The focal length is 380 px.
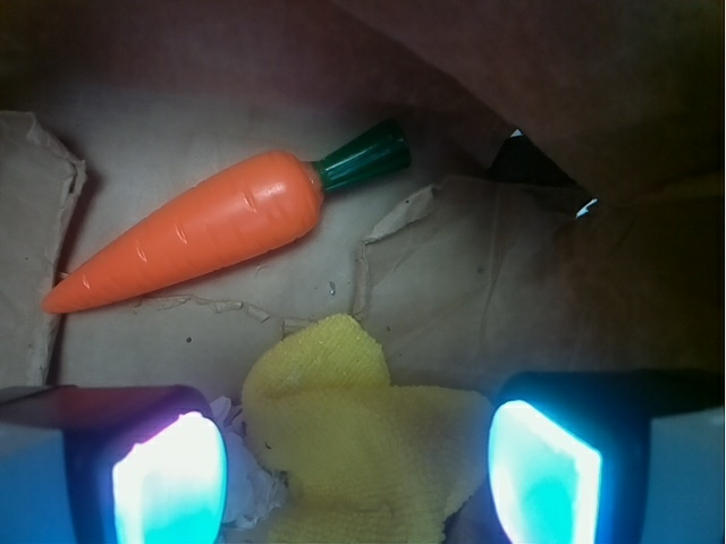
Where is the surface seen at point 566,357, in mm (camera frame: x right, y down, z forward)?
(77, 28, 127)

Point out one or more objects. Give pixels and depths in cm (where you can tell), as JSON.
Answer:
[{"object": "yellow cloth", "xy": [351, 436]}, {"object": "small off-white paper wad", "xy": [245, 483]}, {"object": "orange toy carrot", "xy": [192, 234], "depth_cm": 11.2}]

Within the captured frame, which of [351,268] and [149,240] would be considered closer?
[149,240]

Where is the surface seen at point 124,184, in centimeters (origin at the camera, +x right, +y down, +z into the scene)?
(-7.8, -3.3, 12.9)

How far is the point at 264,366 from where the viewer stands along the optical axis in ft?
0.400

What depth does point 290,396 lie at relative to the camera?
11.4cm

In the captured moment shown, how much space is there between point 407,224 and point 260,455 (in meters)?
0.090

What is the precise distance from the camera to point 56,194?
123 millimetres

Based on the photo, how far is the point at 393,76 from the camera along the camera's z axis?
115 mm

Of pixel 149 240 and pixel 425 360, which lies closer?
pixel 149 240

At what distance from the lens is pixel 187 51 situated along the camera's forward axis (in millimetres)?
114

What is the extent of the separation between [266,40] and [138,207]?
7.1cm

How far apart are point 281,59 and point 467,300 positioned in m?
0.107

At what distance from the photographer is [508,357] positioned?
14.2 centimetres

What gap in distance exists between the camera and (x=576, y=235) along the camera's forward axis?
122mm

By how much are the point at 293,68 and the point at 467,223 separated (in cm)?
8.1

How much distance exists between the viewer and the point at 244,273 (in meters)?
0.138
